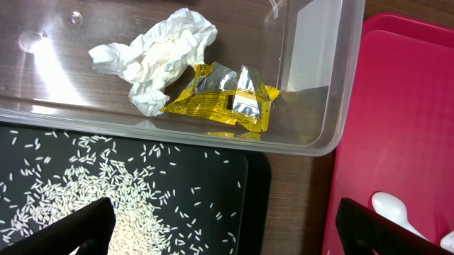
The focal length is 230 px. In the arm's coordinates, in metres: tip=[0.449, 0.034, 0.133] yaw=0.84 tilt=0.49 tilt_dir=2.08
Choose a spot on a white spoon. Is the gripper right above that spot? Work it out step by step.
White spoon: pixel (388, 205)
Spot straight below the gripper: (202, 162)
Offset right in the image ≈ 0.219 m
Offset up in the image ≈ -0.054 m
Image right, in the arm's axes = (cos(yaw), sin(yaw)) = (cos(0.84), sin(0.84)) = (0.667, 0.745)
Image up, in the arm's axes = (-sin(yaw), cos(yaw)) = (-0.745, 0.667)
Move = offset right · image right + offset up · image up = 0.219 · (0.667, 0.745) + (-0.054) · (-0.745, 0.667) = (0.186, 0.127) m
Goal = tip + move = (0.449, 0.034) + (0.186, 0.127) = (0.635, 0.161) m
Distance to move = √(0.186² + 0.127²) = 0.225 m
Lined up (within 0.02 m)? 0.225 ≥ 0.02, so no
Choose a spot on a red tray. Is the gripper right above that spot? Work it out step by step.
Red tray: pixel (394, 155)
Spot straight below the gripper: (202, 162)
Offset right in the image ≈ 0.233 m
Offset up in the image ≈ 0.005 m
Image right, in the arm's axes = (cos(yaw), sin(yaw)) = (cos(0.84), sin(0.84)) = (0.667, 0.745)
Image up, in the arm's axes = (-sin(yaw), cos(yaw)) = (-0.745, 0.667)
Move = offset right · image right + offset up · image up = 0.233 · (0.667, 0.745) + 0.005 · (-0.745, 0.667) = (0.152, 0.177) m
Goal = tip + move = (0.449, 0.034) + (0.152, 0.177) = (0.601, 0.211) m
Distance to move = √(0.152² + 0.177²) = 0.233 m
Lined up (within 0.02 m)? 0.233 ≥ 0.02, so no
